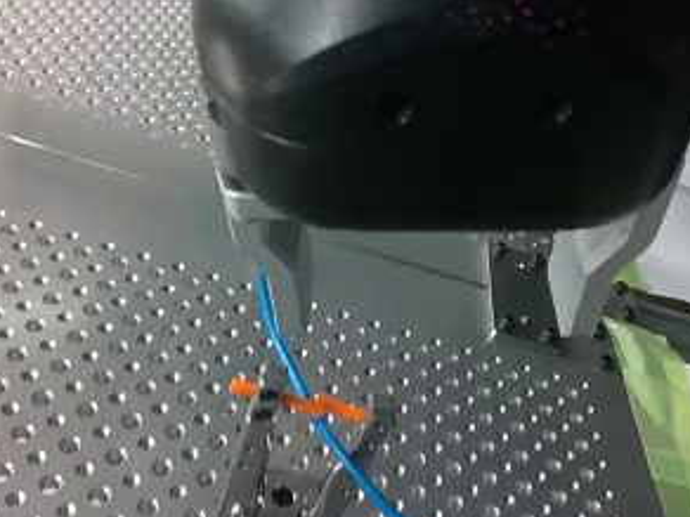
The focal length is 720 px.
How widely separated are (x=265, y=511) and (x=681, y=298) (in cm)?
47.3

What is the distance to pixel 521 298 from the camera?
0.49m

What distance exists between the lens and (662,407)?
0.45m

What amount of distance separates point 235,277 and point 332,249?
0.08 metres

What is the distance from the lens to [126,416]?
0.34m

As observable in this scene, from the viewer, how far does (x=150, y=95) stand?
550 mm

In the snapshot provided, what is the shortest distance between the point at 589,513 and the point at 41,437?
10.68 inches

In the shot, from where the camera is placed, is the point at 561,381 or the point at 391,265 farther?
the point at 391,265

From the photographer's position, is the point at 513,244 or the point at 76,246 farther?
the point at 513,244

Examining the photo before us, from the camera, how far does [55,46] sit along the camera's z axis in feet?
1.84

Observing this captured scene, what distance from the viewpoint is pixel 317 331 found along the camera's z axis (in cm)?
41.2

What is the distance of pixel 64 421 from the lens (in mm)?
325

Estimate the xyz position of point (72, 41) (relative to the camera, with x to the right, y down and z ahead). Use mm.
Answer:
(-209, -167, 573)

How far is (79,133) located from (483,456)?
33.1 centimetres

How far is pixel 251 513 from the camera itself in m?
0.19

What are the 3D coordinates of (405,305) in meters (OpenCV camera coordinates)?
(0.038, 0.030, 0.454)

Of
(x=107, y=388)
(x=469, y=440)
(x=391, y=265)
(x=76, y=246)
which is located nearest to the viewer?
(x=107, y=388)
